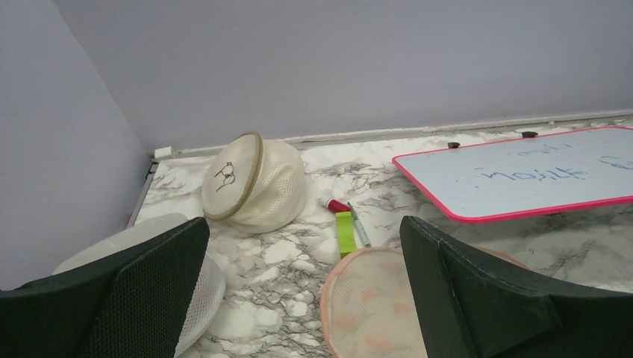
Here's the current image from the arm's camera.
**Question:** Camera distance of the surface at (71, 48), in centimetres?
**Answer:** approx. 52.1 cm

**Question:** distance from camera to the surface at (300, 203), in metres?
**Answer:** approx. 0.548 m

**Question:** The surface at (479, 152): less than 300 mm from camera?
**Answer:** nope

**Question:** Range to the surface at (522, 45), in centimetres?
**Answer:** approx. 58.6 cm

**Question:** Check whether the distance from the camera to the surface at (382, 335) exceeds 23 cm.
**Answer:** yep

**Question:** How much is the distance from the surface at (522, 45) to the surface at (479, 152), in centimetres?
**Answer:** approx. 23.0 cm

